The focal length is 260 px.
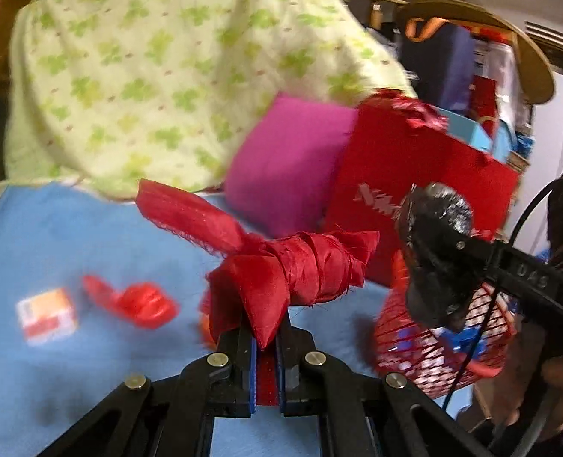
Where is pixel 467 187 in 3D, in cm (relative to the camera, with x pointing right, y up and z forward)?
(30.7, 7.1, 35.0)

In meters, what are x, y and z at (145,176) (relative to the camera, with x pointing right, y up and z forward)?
(-0.429, 0.170, 0.751)

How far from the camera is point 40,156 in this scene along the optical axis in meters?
0.624

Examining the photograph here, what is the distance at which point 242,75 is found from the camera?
2.548 ft

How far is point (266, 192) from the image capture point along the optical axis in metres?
0.584

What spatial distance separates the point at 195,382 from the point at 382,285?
0.493m

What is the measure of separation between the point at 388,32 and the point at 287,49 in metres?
1.012

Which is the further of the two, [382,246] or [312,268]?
[382,246]

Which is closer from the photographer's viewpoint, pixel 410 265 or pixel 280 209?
pixel 410 265

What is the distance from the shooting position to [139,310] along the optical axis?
0.287 m

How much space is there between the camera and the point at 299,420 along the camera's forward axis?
0.232 metres

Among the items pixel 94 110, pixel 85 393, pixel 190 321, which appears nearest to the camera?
pixel 85 393

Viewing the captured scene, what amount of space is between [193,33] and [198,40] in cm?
3.7

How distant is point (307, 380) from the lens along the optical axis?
7.1 cm

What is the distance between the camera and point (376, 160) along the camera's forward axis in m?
0.406

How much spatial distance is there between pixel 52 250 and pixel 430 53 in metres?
1.158

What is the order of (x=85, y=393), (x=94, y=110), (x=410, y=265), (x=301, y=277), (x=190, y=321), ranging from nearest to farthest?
(x=301, y=277) < (x=410, y=265) < (x=85, y=393) < (x=190, y=321) < (x=94, y=110)

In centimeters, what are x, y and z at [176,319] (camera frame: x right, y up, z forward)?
(-14.4, -12.5, 32.6)

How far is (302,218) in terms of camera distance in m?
0.551

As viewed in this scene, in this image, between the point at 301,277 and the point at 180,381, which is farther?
the point at 301,277

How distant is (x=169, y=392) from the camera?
6.0 cm

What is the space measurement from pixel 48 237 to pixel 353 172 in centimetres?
63.7

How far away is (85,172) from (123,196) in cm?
17.8
